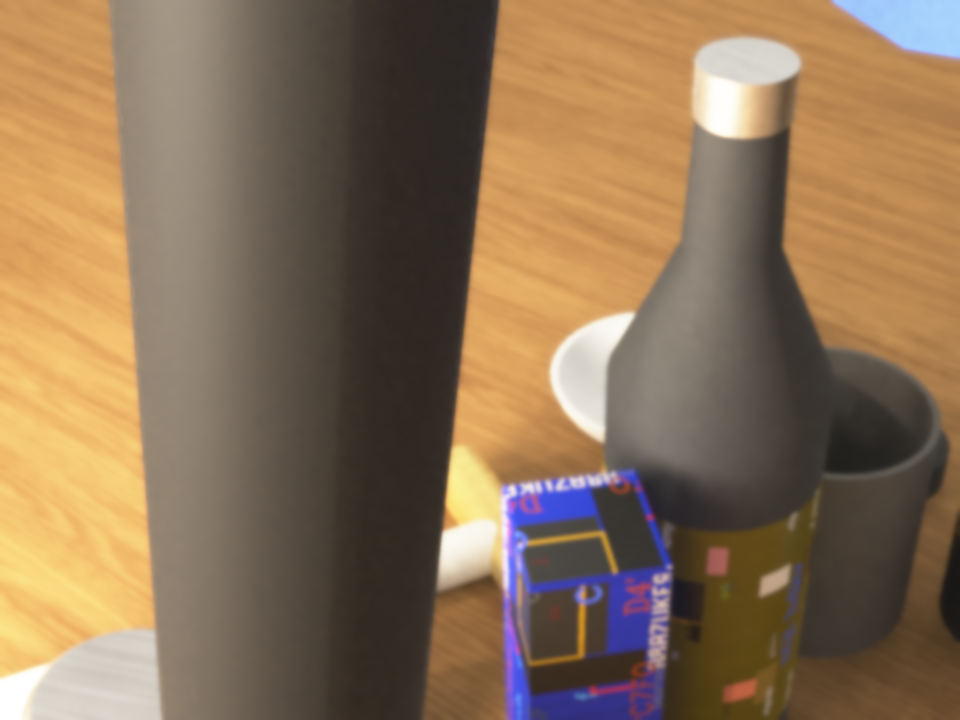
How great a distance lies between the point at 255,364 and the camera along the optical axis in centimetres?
24.9

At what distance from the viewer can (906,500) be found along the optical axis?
61.8cm

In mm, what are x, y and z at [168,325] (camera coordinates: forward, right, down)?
(254, -51, -6)

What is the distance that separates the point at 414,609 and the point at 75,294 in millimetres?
630

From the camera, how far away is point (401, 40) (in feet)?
0.709

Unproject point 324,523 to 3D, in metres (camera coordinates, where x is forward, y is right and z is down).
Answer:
(0.274, -0.027, 0.029)

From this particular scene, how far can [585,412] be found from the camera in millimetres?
782

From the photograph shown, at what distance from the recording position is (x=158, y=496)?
0.940 feet

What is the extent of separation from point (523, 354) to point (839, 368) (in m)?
0.213

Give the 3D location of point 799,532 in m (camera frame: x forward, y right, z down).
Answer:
(0.525, 0.108, 0.058)

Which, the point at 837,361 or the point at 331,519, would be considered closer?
the point at 331,519

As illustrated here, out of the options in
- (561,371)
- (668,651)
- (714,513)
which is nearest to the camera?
(714,513)

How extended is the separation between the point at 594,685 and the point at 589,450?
29.2 cm

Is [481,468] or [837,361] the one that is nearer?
[837,361]

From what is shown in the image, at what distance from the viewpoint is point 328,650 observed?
297 mm

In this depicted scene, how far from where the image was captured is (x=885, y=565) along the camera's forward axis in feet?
2.085

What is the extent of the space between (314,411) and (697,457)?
256 mm

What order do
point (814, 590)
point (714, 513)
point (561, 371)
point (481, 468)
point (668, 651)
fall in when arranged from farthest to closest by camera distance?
point (561, 371) → point (481, 468) → point (814, 590) → point (668, 651) → point (714, 513)

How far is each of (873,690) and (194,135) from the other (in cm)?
50.0

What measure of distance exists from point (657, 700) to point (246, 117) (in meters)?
0.325

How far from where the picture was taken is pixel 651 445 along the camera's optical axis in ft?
1.639

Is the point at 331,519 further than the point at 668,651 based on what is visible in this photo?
No

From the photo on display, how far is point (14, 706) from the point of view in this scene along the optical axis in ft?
2.041
